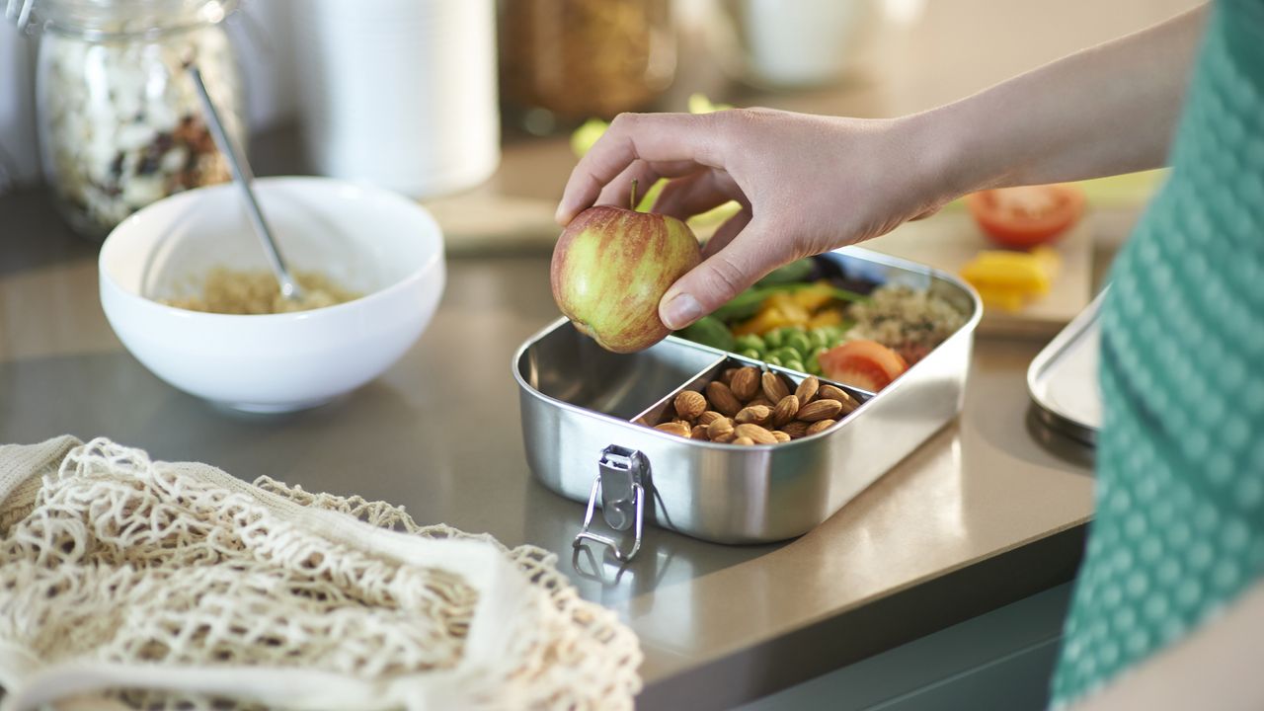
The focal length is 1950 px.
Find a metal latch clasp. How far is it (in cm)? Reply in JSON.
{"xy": [617, 499], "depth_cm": 85.7}
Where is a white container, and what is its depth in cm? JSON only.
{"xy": [275, 342], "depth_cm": 90.9}
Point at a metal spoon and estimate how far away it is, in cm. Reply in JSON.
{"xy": [243, 184], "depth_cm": 100.3}
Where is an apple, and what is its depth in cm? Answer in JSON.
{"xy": [619, 274], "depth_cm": 86.6}
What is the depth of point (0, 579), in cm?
79.8
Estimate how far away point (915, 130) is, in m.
0.858
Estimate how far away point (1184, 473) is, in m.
0.673
